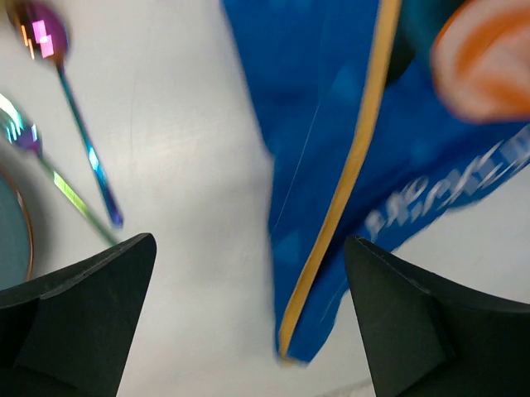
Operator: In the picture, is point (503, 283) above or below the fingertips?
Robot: below
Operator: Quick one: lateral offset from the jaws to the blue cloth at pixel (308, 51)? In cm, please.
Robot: right 4.6 cm
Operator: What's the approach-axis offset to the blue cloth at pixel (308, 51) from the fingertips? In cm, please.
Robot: 20.2 cm
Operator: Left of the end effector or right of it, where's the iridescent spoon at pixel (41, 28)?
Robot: left
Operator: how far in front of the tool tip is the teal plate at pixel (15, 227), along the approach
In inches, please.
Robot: 2.7 in
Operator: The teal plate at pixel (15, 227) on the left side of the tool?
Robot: yes
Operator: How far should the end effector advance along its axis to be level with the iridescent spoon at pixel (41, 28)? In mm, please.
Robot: 193 mm
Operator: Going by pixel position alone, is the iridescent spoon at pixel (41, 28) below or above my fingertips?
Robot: above
